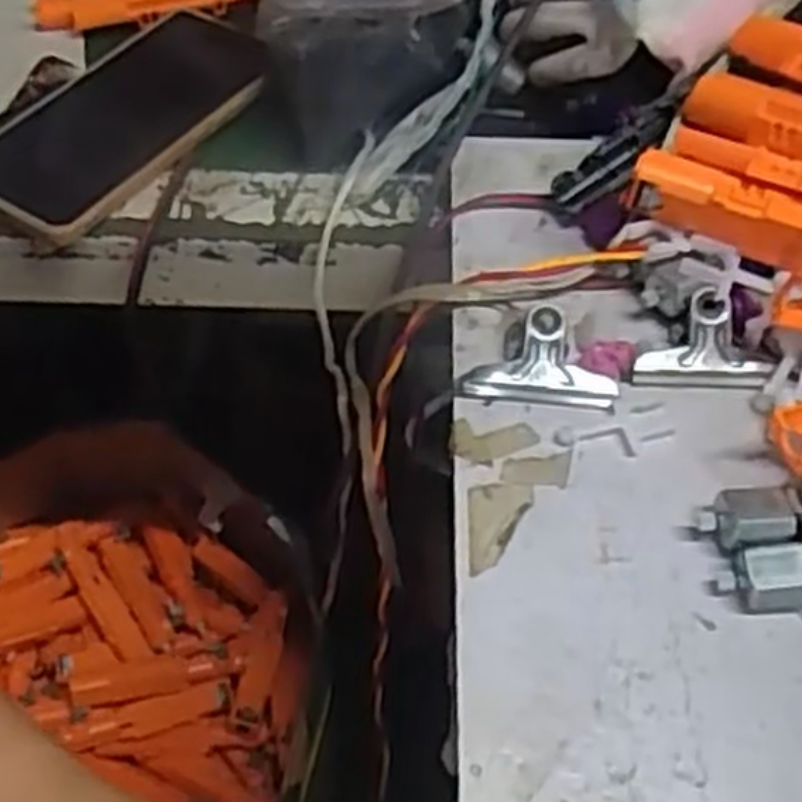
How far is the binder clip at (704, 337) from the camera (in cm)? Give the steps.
Edges: (631, 367), (775, 367)
True span ≈ 5.3 cm
Span in pixels = 775 - 631 = 144 px
Focal length ≈ 1110 px
Depth = focal length * true span / span in pixels = 1110 * 5.3 / 144 = 40.9 cm
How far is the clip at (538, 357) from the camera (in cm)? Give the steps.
Edges: (458, 380), (619, 396)
True span ≈ 5.9 cm
Span in pixels = sqrt((619 - 458)^2 + (396 - 380)^2) = 162 px
Depth = focal length * true span / span in pixels = 1110 * 5.9 / 162 = 40.4 cm
